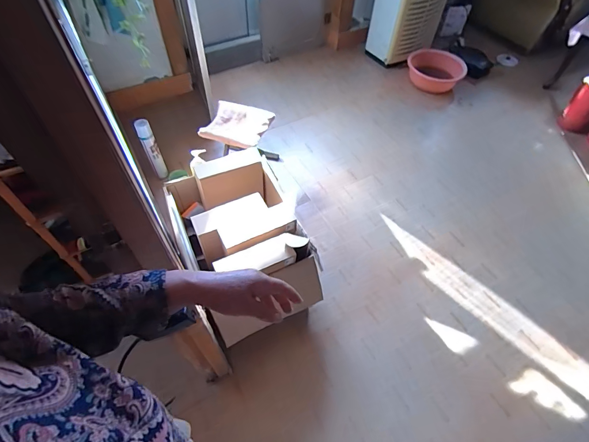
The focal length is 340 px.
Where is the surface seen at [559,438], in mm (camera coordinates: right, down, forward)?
(940, 773, 1217)

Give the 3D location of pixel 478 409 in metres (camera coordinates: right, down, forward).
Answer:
(0.674, 0.691, 1.253)

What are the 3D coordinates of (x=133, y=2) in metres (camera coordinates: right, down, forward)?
(-0.298, -0.403, 0.633)

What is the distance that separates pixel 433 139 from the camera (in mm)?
2136

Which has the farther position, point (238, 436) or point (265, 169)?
point (265, 169)

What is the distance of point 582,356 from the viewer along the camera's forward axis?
1.374 metres

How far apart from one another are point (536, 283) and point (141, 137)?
1899 mm

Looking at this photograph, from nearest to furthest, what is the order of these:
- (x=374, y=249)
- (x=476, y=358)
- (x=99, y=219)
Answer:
(x=99, y=219)
(x=476, y=358)
(x=374, y=249)

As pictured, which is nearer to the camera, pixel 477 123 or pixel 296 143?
pixel 296 143

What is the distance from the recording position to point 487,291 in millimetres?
1532

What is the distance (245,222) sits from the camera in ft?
3.941

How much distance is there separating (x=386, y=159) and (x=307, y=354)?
3.895ft

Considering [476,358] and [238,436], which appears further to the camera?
[476,358]

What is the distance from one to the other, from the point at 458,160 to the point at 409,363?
125.3 cm

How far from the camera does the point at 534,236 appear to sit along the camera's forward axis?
1.693 metres

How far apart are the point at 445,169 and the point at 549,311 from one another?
862 mm

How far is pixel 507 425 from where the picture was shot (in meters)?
1.240

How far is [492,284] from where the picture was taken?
5.129 ft

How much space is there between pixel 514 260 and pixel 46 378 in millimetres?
1851

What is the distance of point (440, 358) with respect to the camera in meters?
1.331

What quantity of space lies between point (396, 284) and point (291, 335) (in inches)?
19.98

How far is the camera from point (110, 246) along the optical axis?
51.7cm

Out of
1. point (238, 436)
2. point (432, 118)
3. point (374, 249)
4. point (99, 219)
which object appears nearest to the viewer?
point (99, 219)
